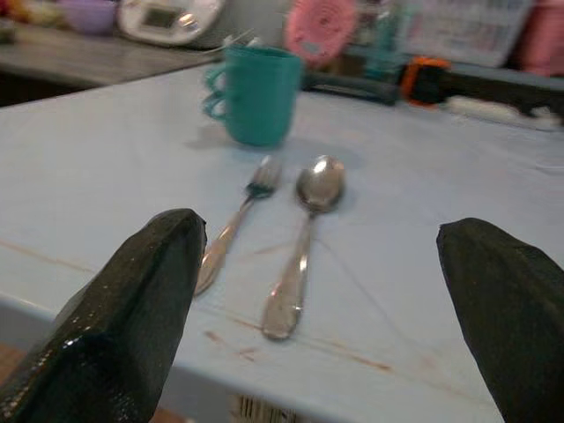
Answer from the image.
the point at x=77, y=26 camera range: 94 cm
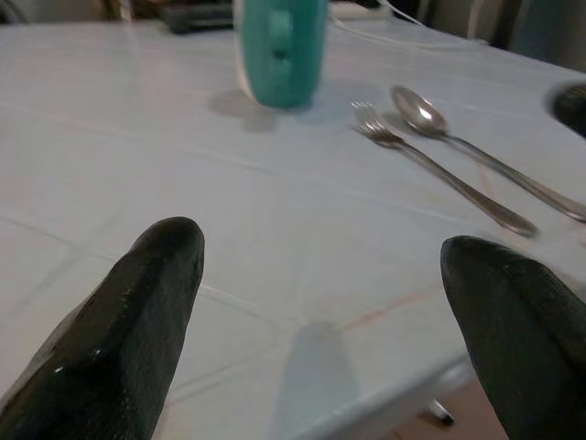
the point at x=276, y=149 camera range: 28 cm
